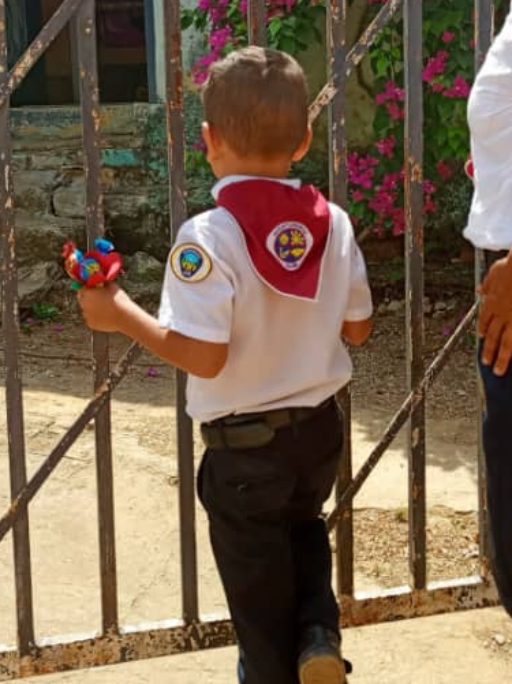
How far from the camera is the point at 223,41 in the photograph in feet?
17.2

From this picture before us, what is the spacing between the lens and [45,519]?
3.69 meters

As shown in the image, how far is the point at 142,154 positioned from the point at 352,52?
508 cm

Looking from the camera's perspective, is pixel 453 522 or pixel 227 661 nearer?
pixel 227 661

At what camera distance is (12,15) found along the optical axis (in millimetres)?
8819

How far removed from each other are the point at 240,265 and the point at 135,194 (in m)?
4.99

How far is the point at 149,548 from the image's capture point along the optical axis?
3573 millimetres

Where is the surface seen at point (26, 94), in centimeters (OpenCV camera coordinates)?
(-173, -187, 960)

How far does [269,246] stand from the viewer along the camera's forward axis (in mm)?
1988

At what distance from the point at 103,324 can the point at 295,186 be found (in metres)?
0.38

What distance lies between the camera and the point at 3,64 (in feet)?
7.19

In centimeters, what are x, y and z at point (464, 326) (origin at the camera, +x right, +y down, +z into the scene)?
(41, -3, 245)

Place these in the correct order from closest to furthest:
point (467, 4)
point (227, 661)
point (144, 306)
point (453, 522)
1. point (227, 661)
2. point (453, 522)
3. point (467, 4)
4. point (144, 306)

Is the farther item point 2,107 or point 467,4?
point 467,4

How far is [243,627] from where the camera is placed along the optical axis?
2.16 meters

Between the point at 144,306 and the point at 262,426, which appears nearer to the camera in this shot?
the point at 262,426

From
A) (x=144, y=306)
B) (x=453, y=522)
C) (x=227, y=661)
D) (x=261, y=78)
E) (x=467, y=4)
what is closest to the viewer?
(x=261, y=78)

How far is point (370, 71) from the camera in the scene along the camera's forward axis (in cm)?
549

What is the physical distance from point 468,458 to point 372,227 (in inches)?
56.1

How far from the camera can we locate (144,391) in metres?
5.03

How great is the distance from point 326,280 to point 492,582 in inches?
35.1

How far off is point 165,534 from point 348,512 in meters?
1.20

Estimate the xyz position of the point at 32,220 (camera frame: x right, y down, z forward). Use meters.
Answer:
(-1.18, -0.65, 6.77)
